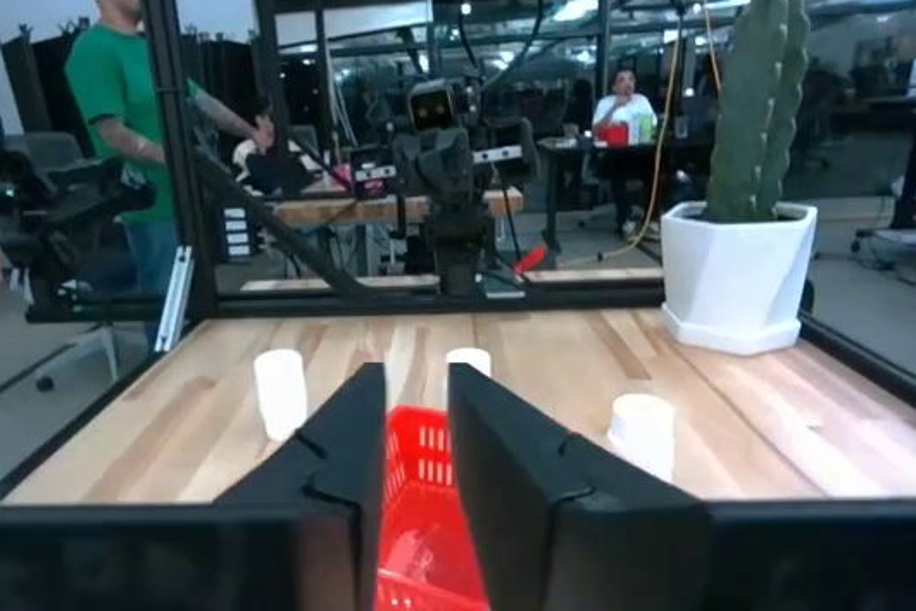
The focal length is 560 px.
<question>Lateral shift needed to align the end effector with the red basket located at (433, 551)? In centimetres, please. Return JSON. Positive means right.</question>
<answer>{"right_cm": 2.4}</answer>
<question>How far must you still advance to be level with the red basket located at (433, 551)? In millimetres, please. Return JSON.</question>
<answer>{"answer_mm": 173}</answer>
